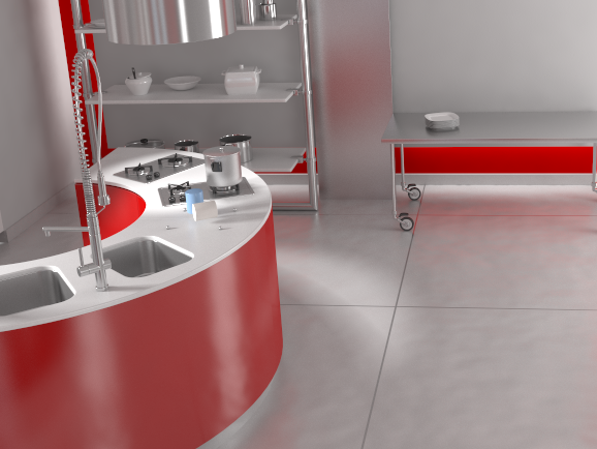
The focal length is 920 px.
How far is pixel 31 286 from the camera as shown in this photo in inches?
156

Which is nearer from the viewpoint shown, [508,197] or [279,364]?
[279,364]

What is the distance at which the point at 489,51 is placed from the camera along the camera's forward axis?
653 centimetres

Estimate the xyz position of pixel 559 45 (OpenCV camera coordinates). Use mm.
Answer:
(1878, -1290, 6408)

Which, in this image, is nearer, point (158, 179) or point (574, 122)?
point (158, 179)

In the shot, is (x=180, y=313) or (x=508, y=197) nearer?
(x=180, y=313)

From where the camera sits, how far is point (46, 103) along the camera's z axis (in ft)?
23.9

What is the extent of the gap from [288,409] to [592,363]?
1.53 m

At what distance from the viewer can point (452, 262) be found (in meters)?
5.83

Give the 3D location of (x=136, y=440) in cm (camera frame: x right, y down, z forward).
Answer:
(-64, 86, 380)

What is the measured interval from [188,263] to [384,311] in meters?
1.72

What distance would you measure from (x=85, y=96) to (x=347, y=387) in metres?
3.48

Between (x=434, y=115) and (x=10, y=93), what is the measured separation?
3.04 metres

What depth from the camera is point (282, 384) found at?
4613 millimetres

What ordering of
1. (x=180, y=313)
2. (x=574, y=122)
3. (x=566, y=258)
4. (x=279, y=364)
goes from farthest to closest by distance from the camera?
1. (x=574, y=122)
2. (x=566, y=258)
3. (x=279, y=364)
4. (x=180, y=313)

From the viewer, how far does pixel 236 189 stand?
4693mm

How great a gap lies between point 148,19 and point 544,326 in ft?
8.59

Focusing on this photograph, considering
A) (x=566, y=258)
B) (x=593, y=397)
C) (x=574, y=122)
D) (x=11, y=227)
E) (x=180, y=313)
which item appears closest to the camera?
(x=180, y=313)

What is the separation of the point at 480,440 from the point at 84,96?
4.22 meters

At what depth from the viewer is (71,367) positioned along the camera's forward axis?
3.57 metres

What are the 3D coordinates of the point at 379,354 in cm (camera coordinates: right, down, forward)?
(43, 67, 481)

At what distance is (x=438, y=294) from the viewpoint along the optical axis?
17.8ft

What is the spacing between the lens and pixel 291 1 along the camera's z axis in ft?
22.0
